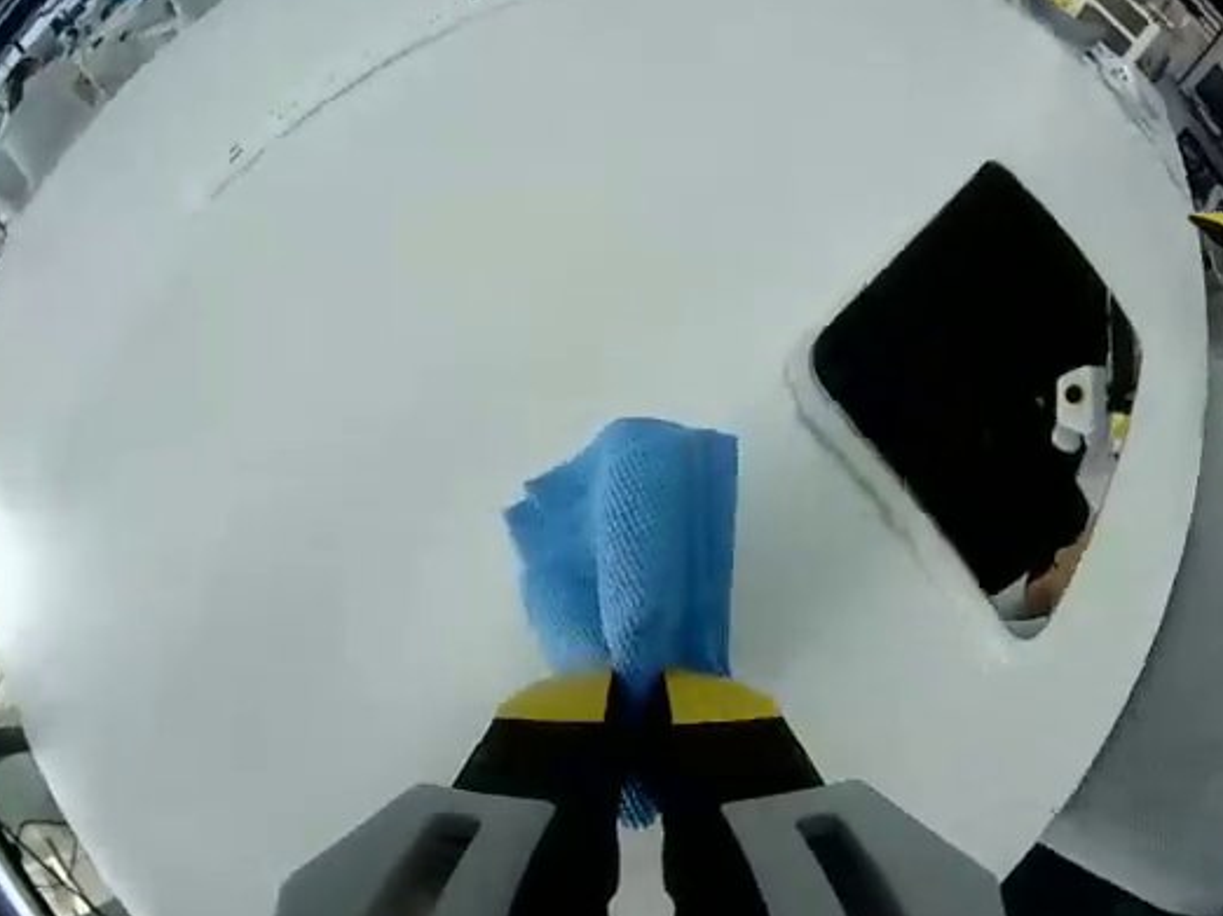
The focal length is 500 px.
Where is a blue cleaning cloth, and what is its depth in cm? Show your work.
Position in the image: (636, 542)
Opposite edges: (614, 670), (624, 419)
Size in the image = √((624 − 614)² + (670 − 419)²) = 251 px
Real size ≈ 6.2 cm
Depth = focal length × real size ÷ size in the image = 500 × 6.2 ÷ 251 = 12.4 cm
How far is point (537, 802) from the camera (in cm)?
6.4
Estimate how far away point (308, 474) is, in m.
0.162
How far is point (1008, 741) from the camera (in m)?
0.146
